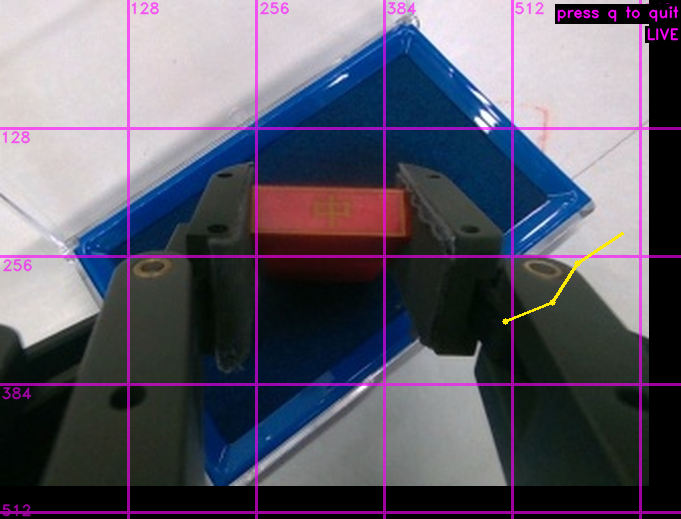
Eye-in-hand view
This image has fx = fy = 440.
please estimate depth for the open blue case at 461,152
140 mm.
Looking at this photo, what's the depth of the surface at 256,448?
114 mm.
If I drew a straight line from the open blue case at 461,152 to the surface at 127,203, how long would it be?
104 mm.
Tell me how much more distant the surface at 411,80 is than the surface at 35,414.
88 mm.
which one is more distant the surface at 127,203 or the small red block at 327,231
The surface at 127,203.
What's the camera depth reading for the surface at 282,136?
141 mm.
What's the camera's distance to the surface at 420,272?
89 mm.
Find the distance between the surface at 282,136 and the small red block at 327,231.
66 mm.
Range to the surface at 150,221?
132 mm.
